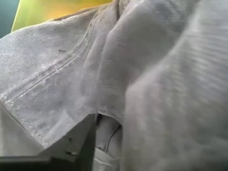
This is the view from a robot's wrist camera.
To get the tool pointing straight at the grey hat near (151, 86), which way do I go and by how much, in inches?
0.6 in to the right and 1.0 in up in the gripper frame.
